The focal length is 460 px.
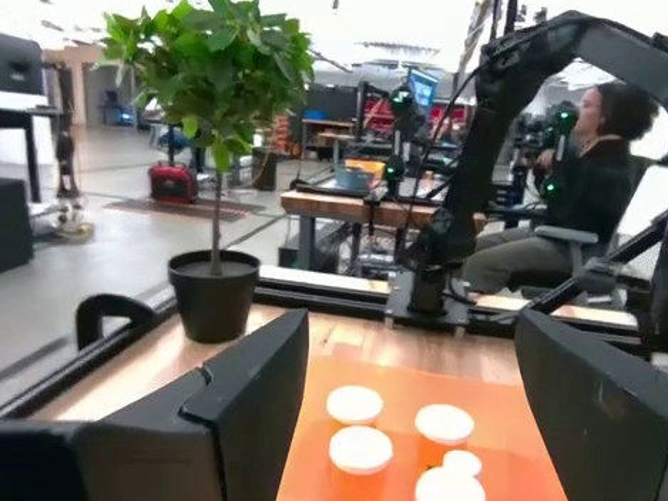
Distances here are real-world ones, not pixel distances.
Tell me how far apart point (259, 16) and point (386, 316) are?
0.443 metres

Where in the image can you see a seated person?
(590, 178)

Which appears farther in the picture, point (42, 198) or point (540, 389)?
point (42, 198)

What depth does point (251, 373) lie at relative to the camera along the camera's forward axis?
7.3cm

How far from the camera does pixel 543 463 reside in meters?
0.424

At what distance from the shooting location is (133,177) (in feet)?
18.748

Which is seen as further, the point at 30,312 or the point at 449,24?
the point at 449,24

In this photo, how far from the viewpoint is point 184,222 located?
15.240 ft

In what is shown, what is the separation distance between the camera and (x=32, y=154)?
3.869 metres

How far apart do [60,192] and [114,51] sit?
158.68 inches

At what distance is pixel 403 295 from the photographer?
76.0 cm

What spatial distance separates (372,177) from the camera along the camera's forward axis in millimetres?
2059

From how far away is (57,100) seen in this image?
395.1 cm

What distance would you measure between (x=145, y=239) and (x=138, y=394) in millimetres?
3737

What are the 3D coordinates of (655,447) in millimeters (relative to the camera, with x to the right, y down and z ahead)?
(44, 27, 58)

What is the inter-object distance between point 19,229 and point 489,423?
3525mm

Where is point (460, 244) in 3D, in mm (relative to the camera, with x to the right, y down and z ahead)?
(186, -9, 661)

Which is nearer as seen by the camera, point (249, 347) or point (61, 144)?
point (249, 347)
